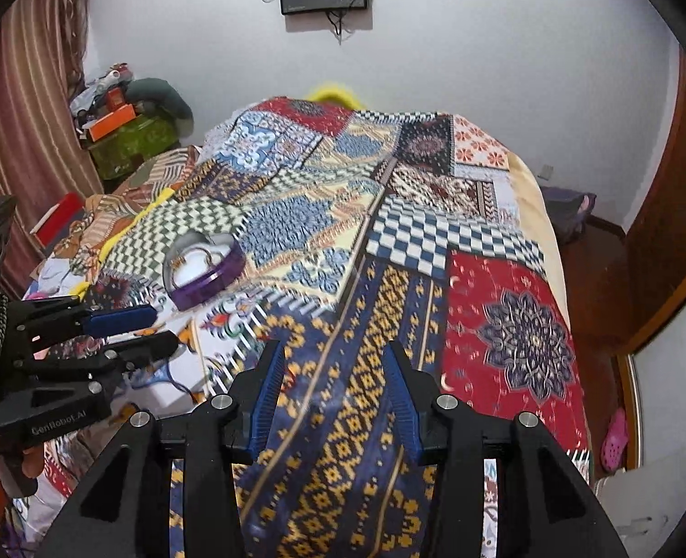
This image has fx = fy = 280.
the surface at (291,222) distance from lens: 34.2 cm
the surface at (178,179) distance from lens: 87.6 cm
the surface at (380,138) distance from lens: 66.0 cm
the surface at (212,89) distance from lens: 122.7 cm
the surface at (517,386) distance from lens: 18.2 cm
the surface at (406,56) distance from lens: 98.8 cm
